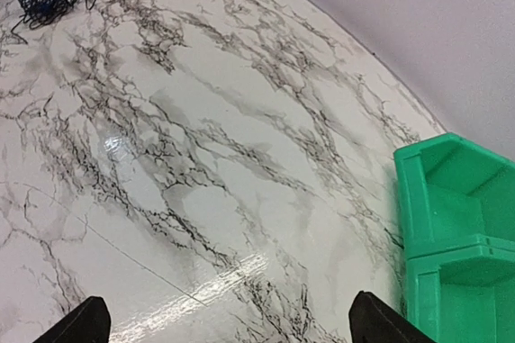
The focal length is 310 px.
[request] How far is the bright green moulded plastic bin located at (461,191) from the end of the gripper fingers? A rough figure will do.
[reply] approximately 362 millimeters
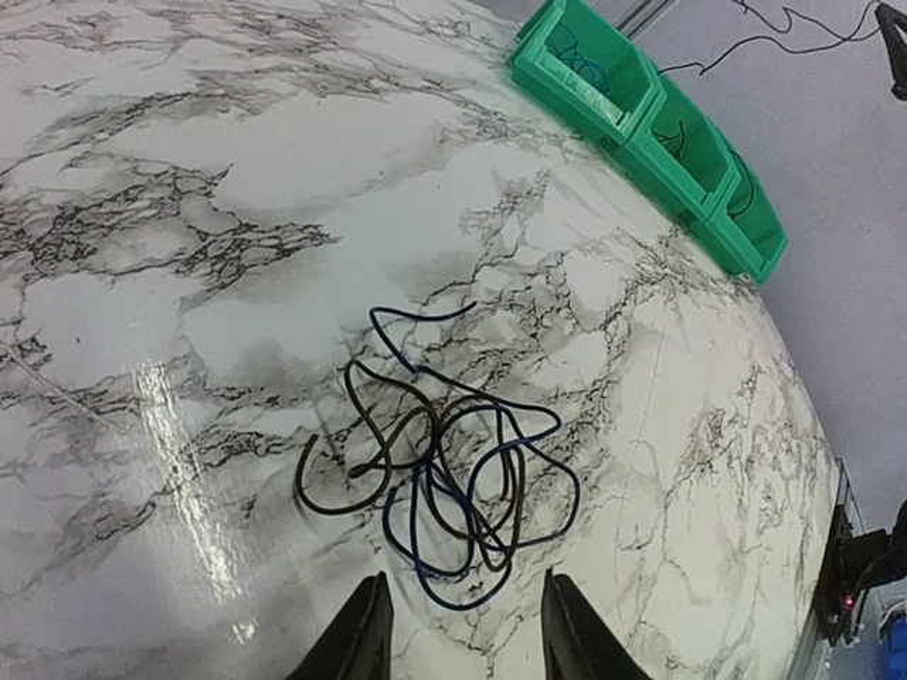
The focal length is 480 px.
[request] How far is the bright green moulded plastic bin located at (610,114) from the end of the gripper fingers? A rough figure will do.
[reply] approximately 400 millimeters
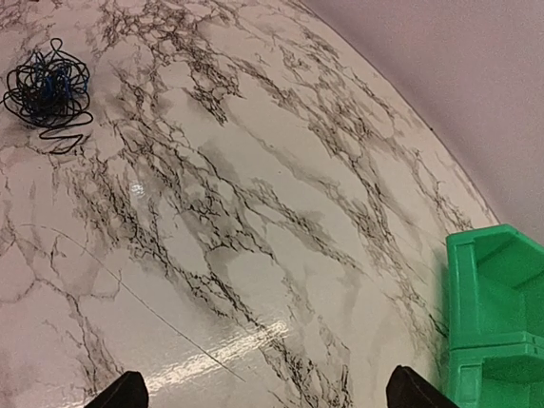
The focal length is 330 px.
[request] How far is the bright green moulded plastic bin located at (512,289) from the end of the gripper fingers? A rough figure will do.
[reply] approximately 383 millimeters
